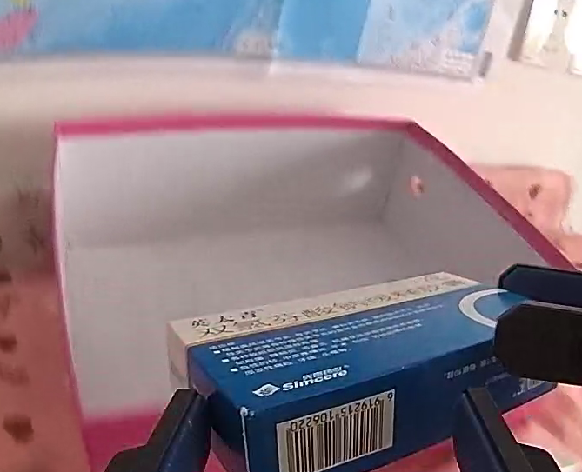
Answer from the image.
Q: What's the as-the-crow-flies distance from the surface at 110,17 to the surface at 29,29, in centimeters? Just the number.
A: 6.0
Q: In this image, is the surface at 26,302 over 80 centimeters away from the camera?
A: No
Q: Along the viewing direction, how far away is the surface at 101,442, in centimeters? Just the number.
A: 17.1
Q: Along the viewing direction, how far away is the surface at 351,276, in centimeters? Just the number.
A: 42.4
Q: Is the camera more than 20 centimeters away from the surface at 29,29?
A: Yes
Q: Of the surface at 110,17 and the surface at 297,260, which lies nearer to the camera?
A: surface at 110,17
